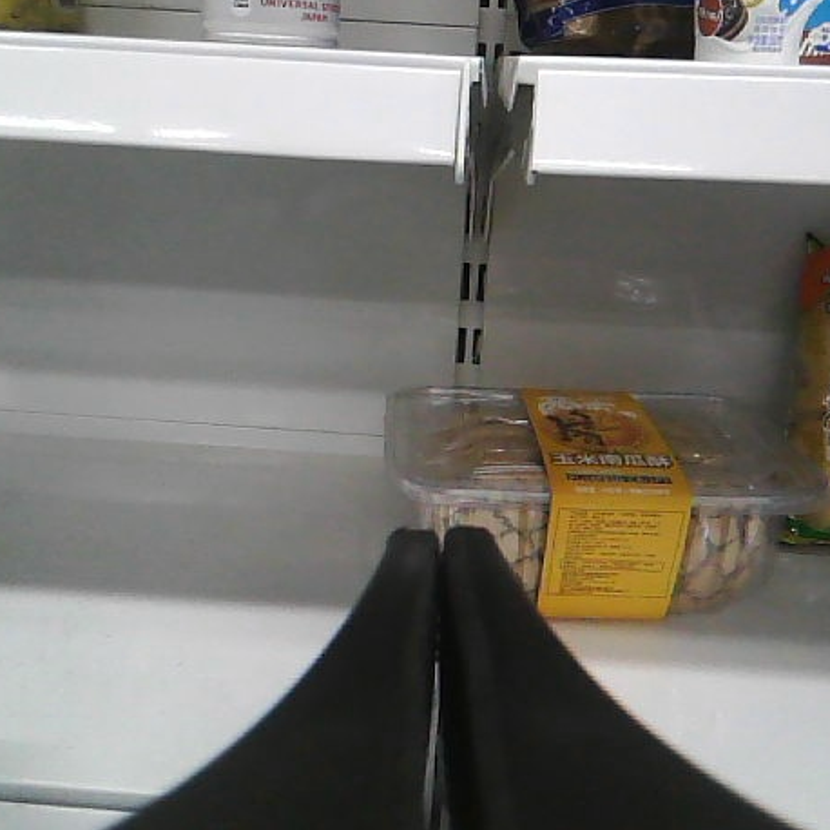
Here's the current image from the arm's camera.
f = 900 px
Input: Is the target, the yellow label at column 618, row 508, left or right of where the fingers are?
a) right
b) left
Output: a)
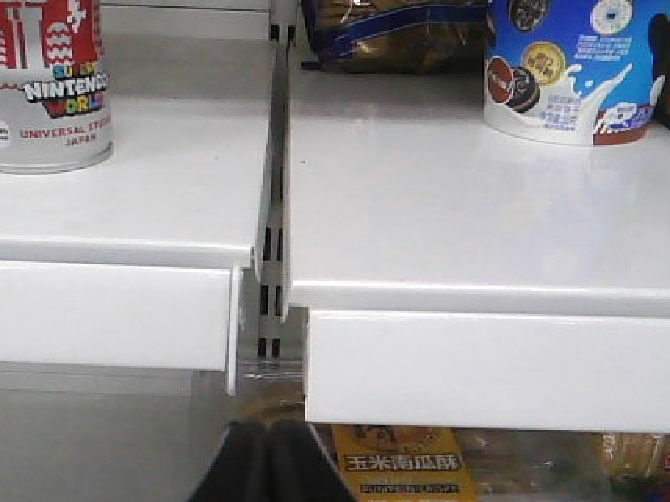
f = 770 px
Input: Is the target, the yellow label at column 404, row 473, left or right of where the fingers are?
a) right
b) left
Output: a)
